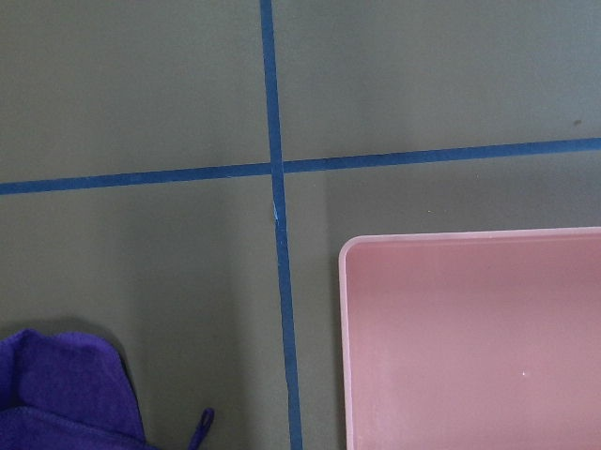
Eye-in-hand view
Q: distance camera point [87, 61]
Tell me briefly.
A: The camera is 37.1 centimeters from point [87, 61].
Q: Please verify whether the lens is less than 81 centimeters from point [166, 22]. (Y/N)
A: Y
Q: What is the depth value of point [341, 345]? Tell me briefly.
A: That's 36.7 centimeters.
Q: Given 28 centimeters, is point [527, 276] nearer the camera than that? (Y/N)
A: N
